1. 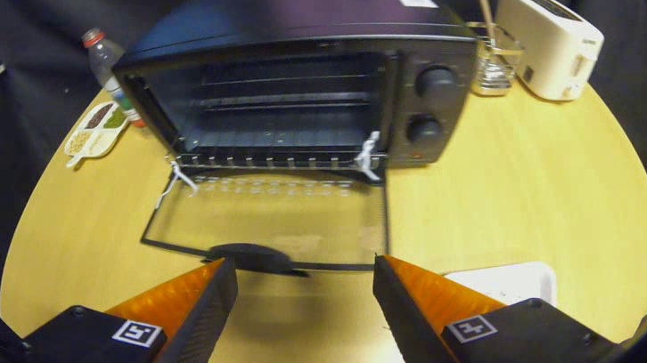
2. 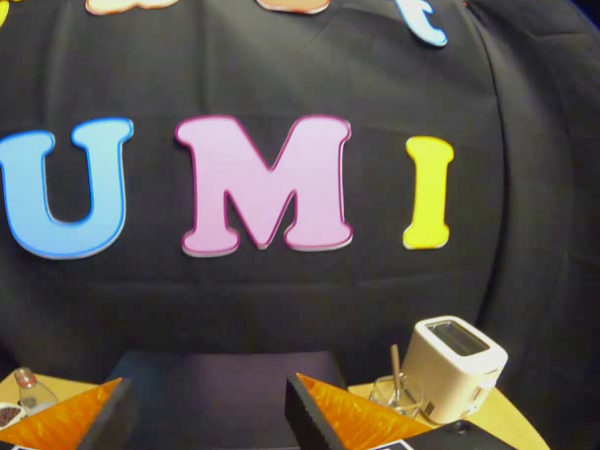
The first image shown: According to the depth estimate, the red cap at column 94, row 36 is 9.6 in from the camera.
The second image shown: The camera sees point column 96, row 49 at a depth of 19.1 in.
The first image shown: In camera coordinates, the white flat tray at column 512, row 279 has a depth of 8.8 in.
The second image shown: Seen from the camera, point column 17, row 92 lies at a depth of 17.0 in.
